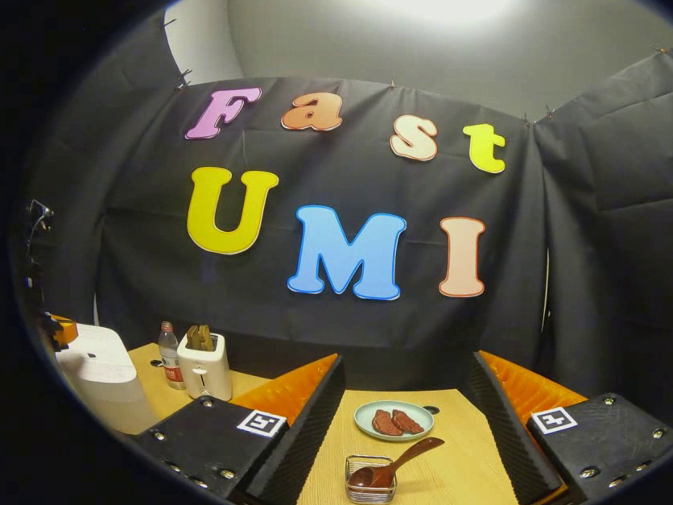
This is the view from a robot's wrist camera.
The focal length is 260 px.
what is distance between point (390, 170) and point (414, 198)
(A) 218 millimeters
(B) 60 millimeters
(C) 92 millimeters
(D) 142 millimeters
(D)
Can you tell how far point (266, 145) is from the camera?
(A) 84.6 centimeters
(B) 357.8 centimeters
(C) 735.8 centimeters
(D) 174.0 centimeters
(A)
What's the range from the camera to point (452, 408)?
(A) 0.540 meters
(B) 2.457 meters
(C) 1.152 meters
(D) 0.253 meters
(A)
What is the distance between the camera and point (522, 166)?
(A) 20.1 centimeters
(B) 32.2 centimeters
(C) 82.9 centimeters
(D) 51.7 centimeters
(C)
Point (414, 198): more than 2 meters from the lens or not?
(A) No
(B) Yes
(A)
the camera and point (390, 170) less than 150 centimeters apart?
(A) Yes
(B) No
(A)
